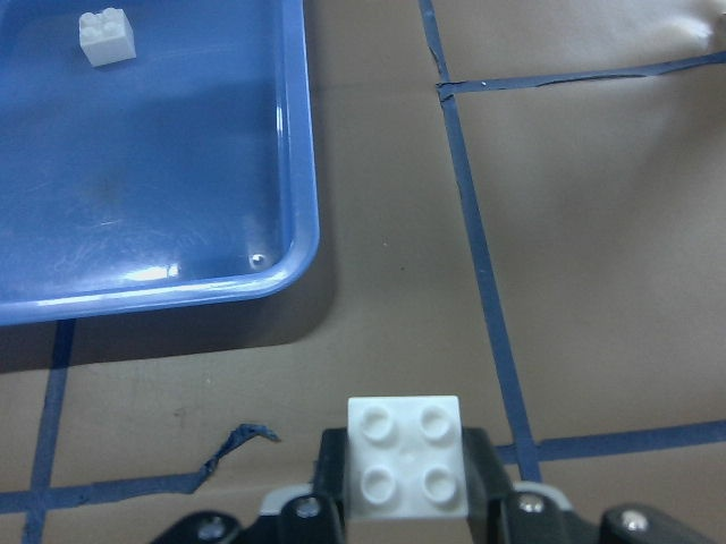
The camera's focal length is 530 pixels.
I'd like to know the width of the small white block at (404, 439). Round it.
3cm

